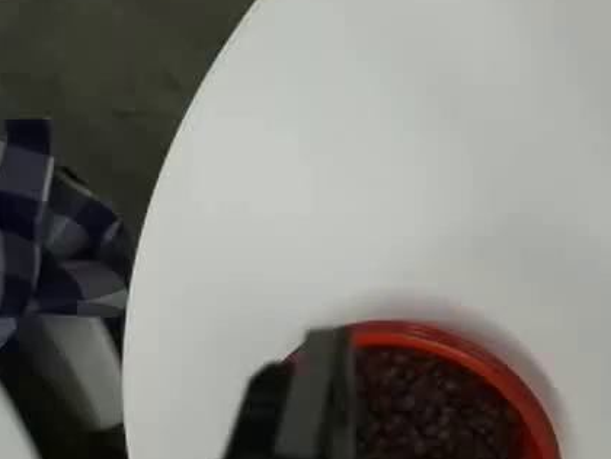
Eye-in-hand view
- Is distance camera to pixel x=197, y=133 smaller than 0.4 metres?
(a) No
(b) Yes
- a
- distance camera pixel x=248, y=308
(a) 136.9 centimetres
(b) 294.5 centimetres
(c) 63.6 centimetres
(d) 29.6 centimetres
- c
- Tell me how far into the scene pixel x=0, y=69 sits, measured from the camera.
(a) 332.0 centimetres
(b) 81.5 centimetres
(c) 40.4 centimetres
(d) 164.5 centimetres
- d
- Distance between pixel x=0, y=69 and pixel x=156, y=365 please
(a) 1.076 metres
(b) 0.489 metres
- a
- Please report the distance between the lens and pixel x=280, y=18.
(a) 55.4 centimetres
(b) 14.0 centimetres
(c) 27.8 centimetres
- a
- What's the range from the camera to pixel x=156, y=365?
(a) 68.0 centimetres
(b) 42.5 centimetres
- a
